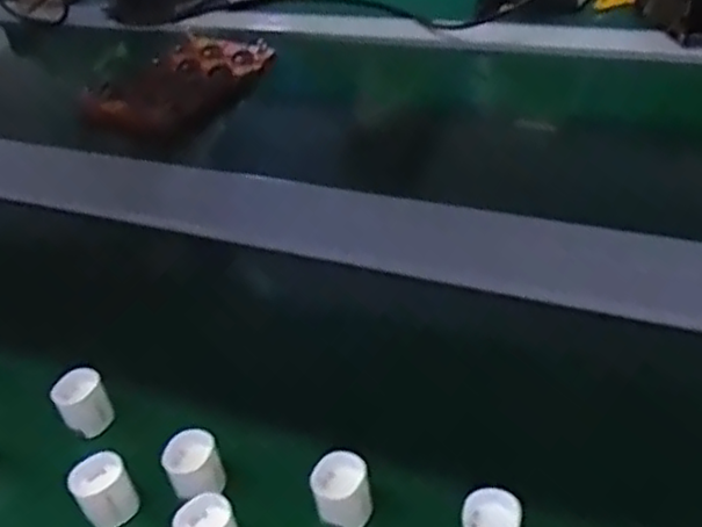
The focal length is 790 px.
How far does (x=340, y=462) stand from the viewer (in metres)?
0.455

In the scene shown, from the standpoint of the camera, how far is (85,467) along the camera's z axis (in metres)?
0.464

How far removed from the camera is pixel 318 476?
450 millimetres

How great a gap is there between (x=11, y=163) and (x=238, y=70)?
266mm

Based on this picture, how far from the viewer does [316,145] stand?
1.516 metres

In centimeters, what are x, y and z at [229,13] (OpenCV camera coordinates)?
(-16.4, -33.6, 105.8)

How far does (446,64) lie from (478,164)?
233mm

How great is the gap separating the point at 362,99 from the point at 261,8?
40.5 cm

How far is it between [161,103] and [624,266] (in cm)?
55.8

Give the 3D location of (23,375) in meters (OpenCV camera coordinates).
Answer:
(-0.254, 0.087, 0.612)

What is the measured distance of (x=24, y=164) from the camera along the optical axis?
852 millimetres

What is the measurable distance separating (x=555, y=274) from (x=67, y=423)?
368mm

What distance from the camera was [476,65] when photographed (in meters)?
1.373

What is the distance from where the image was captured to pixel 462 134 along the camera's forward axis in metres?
1.499

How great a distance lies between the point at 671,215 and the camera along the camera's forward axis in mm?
1114

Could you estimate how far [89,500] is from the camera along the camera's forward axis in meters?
0.456

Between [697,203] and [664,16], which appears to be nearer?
[664,16]

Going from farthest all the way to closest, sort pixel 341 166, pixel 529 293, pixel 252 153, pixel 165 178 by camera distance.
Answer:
pixel 341 166, pixel 252 153, pixel 165 178, pixel 529 293

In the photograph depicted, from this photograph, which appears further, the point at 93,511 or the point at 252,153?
the point at 252,153

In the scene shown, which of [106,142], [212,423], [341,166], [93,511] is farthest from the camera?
[341,166]

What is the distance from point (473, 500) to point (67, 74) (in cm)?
105.9

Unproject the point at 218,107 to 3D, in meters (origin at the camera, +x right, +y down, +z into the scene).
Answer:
(-0.154, -0.181, 0.914)

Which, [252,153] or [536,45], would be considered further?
[252,153]
